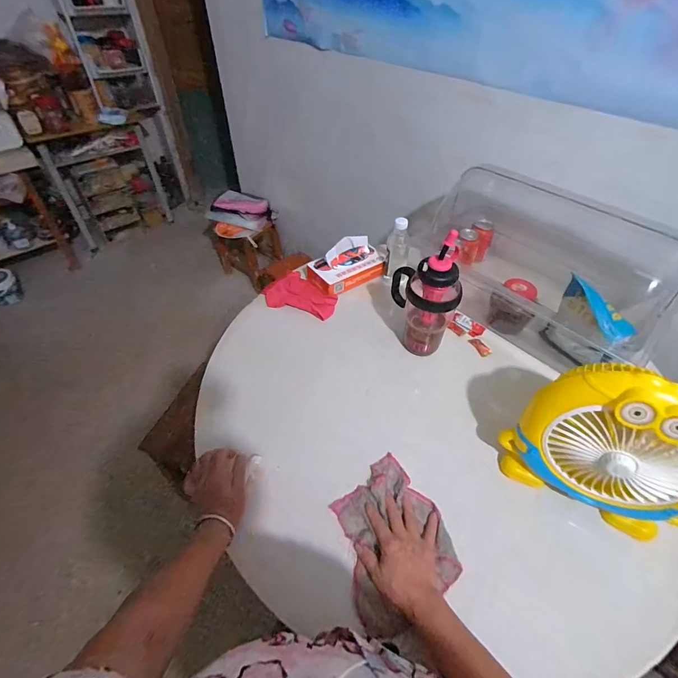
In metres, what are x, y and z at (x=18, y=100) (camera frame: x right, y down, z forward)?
(-1.527, -1.145, 1.704)

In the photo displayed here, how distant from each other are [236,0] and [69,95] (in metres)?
1.08

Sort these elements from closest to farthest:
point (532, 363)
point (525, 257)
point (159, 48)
point (532, 363) → point (525, 257) → point (159, 48)

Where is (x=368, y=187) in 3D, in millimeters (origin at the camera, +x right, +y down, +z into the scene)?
(150, -737, 1700)

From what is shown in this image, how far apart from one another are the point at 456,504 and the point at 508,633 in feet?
0.54

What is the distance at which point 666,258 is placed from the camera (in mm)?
744

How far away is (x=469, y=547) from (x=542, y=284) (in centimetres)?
71.2

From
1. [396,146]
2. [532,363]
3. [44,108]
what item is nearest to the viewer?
[532,363]

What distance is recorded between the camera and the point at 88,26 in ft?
5.65

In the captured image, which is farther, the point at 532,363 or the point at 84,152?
the point at 84,152

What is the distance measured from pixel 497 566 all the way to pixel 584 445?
0.737 feet

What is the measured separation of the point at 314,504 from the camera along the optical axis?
63.4 cm

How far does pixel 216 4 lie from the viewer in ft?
4.56

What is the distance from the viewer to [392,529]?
58.9 centimetres

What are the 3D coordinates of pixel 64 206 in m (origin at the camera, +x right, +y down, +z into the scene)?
(-1.559, -0.767, 2.079)

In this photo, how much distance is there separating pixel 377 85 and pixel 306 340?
1202 millimetres

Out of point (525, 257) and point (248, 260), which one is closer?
point (525, 257)

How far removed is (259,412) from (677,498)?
66.2cm

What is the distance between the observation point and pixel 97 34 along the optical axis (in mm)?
1773

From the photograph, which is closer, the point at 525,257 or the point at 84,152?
the point at 525,257

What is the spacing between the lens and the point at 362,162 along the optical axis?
162.8 centimetres

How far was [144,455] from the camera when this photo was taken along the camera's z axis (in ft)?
3.66

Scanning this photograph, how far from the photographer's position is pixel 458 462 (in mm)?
672
